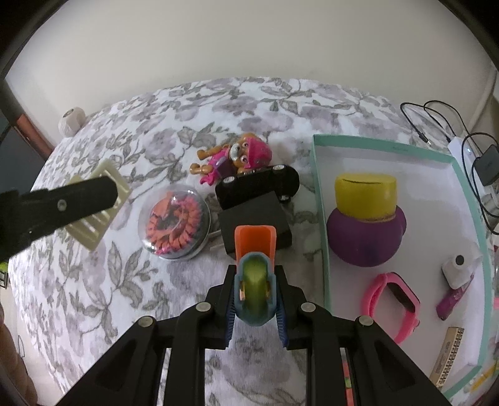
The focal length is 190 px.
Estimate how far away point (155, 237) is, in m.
0.151
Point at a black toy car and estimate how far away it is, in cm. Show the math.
Pixel: (236, 189)
Edge pixels: (215, 190), (299, 182)
Apparent span = sqrt((299 - 215)^2 + (190 - 182)^2) = 84 px
Real span ≈ 7.4 cm
Depth = focal length * real span / apparent span = 190 * 7.4 / 84 = 16.7 cm
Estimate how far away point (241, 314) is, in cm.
9.4
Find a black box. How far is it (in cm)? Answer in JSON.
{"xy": [262, 210], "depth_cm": 14.6}
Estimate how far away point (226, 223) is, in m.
0.148
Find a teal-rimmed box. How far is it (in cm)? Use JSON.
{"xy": [321, 140], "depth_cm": 17.4}
